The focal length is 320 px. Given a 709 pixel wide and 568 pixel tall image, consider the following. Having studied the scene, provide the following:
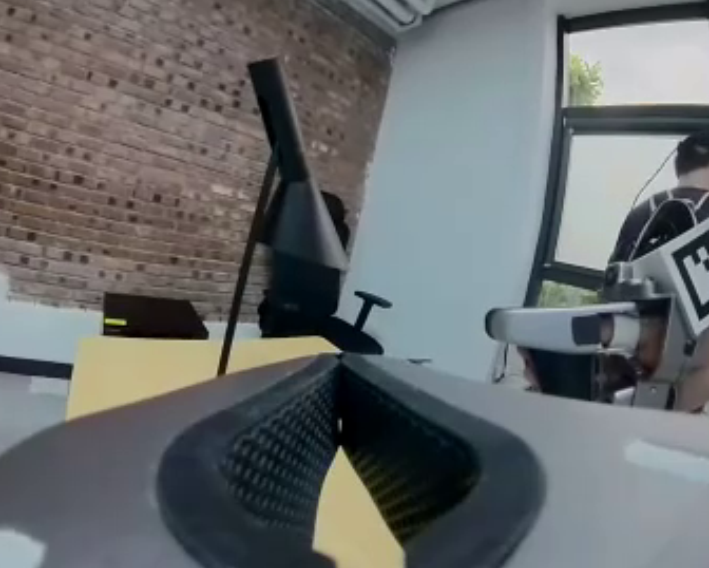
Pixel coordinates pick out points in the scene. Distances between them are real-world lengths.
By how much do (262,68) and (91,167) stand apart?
1.388 m

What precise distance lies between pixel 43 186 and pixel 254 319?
1.343 metres

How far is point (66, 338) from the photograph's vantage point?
126.7 cm

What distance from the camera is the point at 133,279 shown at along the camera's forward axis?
141.4 centimetres

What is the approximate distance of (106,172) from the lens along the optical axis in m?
1.164

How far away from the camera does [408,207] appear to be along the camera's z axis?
78.90 inches

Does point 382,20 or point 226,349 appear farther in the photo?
point 382,20

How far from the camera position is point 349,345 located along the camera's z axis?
160.2cm

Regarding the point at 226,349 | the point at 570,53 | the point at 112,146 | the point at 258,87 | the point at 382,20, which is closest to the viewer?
the point at 258,87

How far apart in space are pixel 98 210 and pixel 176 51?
0.871 m

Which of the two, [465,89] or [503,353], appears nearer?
[503,353]

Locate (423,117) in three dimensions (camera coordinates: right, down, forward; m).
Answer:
(0.476, -1.088, 1.899)

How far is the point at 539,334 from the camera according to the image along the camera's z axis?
0.220 metres

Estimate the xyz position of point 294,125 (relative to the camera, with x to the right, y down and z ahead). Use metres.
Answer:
(-0.073, -0.191, 0.350)

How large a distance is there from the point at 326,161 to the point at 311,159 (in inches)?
4.58

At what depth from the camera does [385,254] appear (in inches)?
83.79

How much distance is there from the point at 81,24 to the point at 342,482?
6.157 feet

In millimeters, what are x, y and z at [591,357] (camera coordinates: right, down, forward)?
(196, 71, 242)

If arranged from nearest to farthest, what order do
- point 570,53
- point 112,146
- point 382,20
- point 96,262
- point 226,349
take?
1. point 226,349
2. point 112,146
3. point 96,262
4. point 570,53
5. point 382,20

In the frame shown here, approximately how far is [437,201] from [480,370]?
98.1cm

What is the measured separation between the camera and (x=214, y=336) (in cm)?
177.4

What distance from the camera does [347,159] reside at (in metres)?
2.029
